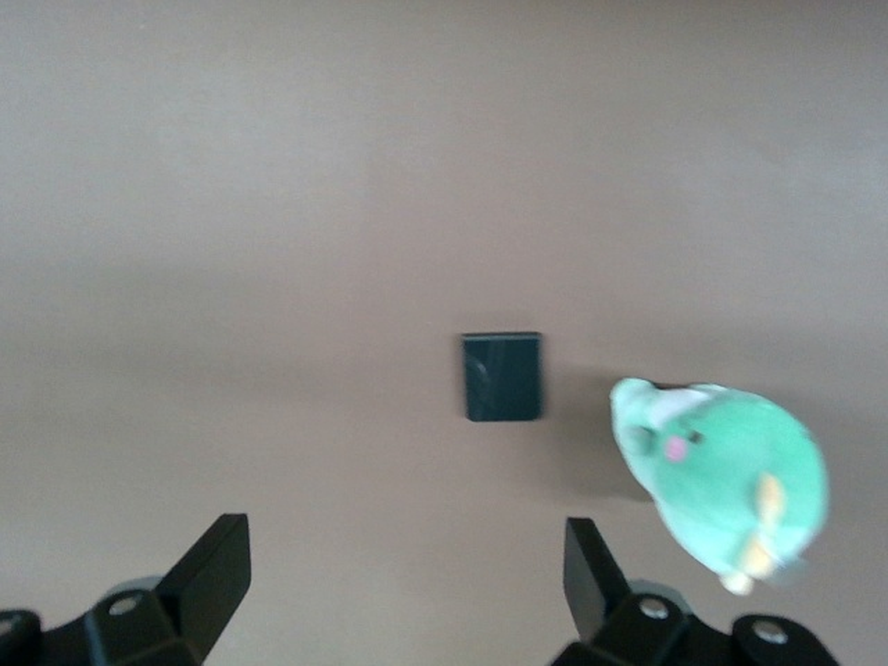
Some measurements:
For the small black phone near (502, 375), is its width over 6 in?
No

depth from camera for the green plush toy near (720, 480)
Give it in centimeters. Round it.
Seen from the camera, the green plush toy near (720, 480) lies at a depth of 33 cm.

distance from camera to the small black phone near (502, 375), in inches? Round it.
In this image, the depth of the small black phone near (502, 375) is roughly 20 in.

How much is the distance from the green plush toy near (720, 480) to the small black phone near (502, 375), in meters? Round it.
Straight-line distance, the green plush toy near (720, 480) to the small black phone near (502, 375): 0.22 m.

